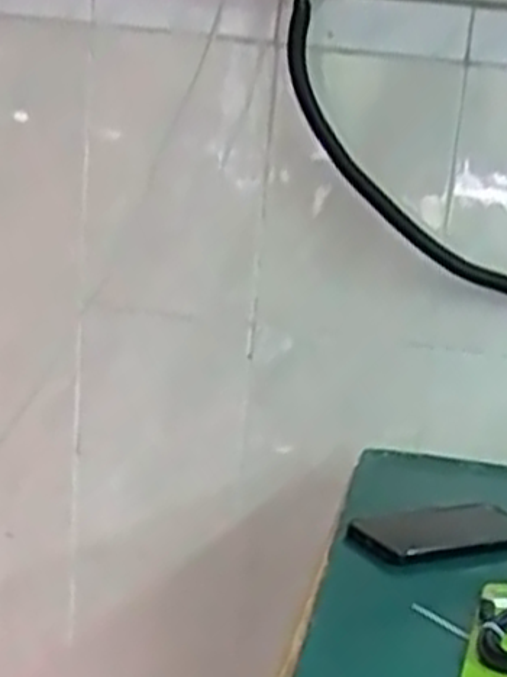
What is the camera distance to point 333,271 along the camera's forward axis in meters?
1.13

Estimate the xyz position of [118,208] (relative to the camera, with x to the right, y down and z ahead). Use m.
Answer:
(-0.151, -0.145, 1.223)

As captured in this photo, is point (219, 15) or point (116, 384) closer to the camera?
point (219, 15)

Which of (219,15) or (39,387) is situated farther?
(39,387)

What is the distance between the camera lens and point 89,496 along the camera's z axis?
1.26 m

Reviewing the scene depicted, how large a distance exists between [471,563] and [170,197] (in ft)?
1.93

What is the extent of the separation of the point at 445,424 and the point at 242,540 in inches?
11.16

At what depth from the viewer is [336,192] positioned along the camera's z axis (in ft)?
3.62

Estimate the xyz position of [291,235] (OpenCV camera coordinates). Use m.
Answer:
(0.042, -0.110, 1.154)

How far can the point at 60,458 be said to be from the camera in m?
1.27

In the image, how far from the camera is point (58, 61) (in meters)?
1.22

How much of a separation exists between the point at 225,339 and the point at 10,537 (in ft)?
1.18

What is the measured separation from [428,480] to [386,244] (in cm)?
25.1

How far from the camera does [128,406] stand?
4.108 ft

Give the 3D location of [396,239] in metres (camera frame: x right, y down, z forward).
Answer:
(0.147, -0.101, 1.082)

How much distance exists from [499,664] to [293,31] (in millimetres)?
711

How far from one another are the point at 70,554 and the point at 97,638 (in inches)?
4.32

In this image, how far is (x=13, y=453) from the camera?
4.198ft

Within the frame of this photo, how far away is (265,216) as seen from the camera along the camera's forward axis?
46.00 inches

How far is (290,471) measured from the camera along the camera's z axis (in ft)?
3.90
